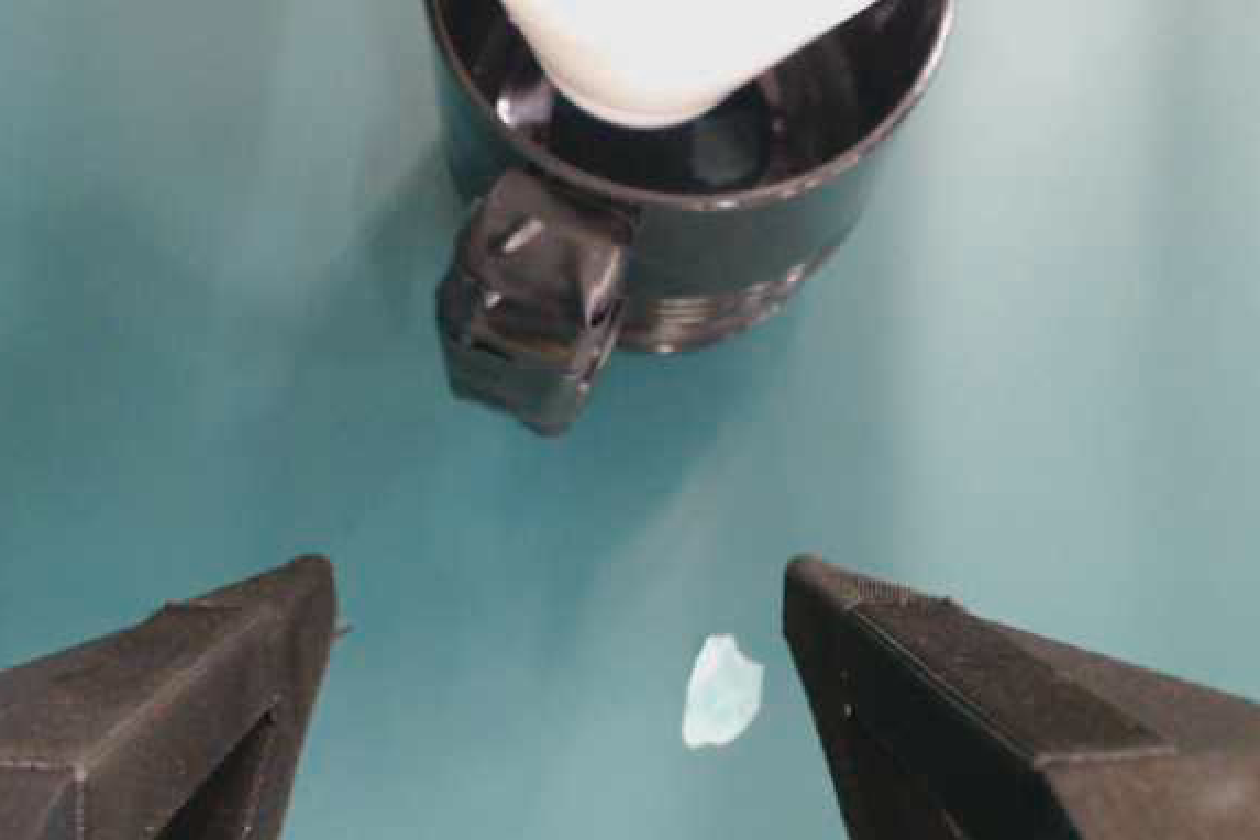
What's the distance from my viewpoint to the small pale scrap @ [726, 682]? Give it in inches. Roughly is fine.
Looks like 9 inches.
